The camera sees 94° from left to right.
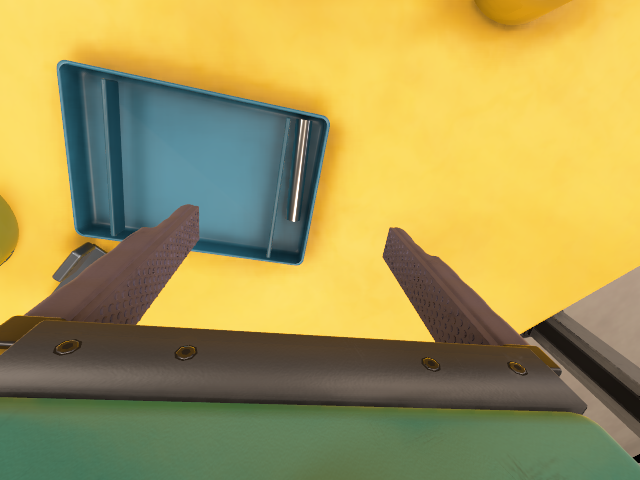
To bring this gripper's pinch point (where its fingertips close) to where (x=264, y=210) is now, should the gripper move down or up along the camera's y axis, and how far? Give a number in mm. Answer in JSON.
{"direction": "up", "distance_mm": 26}

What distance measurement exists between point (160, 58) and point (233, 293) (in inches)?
9.59

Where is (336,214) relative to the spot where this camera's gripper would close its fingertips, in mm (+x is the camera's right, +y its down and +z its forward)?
(34, -23, 120)

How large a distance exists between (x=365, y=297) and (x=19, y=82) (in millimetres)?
395

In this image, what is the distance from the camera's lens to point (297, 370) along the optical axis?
67 mm

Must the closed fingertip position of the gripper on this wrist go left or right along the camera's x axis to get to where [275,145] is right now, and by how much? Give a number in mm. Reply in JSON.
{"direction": "left", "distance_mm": 27}

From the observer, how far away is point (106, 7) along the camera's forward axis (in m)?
0.243

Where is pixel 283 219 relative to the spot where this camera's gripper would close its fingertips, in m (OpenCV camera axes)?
(-0.023, -0.017, 0.113)

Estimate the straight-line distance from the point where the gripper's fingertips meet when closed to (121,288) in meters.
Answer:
0.117

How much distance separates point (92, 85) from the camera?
0.853 ft

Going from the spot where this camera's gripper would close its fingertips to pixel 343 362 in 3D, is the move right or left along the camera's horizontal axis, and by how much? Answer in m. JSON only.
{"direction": "right", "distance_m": 0.022}

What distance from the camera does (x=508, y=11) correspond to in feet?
0.810

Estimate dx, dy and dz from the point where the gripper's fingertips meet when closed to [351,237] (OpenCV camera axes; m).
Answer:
(0.052, 0.002, 0.132)

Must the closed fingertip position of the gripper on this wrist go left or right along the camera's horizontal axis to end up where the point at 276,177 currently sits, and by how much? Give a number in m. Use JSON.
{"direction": "left", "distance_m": 0.028}

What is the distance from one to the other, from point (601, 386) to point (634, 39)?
97.8 cm

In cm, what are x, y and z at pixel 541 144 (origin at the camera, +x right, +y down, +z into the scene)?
(23.4, -10.1, 31.6)

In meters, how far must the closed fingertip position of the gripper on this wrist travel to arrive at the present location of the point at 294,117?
0.134

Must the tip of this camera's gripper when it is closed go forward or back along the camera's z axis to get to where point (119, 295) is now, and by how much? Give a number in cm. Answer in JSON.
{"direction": "back", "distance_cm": 10.4}

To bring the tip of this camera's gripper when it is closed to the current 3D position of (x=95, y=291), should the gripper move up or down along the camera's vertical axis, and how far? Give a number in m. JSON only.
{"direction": "down", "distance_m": 0.022}

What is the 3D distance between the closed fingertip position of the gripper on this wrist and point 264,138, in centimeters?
12.8
